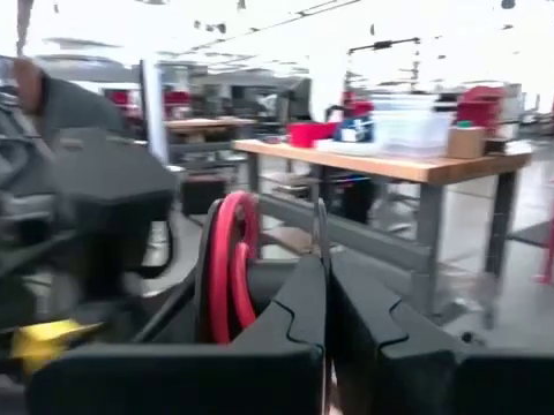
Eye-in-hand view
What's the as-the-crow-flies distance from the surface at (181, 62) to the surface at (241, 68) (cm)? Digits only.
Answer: 83.8
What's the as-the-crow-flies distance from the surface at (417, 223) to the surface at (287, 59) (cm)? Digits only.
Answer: 447.8
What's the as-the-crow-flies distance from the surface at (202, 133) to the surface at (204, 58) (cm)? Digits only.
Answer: 111.0
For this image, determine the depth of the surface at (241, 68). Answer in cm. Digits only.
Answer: 526.9
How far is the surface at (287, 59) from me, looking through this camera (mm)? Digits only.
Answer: 5194
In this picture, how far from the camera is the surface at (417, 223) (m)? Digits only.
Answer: 1.271
